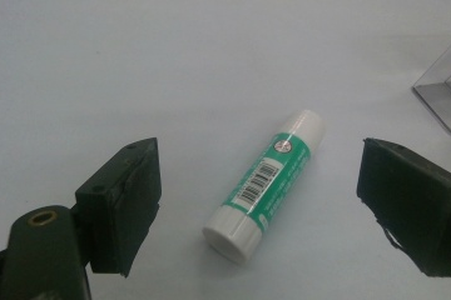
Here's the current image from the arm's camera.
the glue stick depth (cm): 12.1
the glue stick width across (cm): 2.2
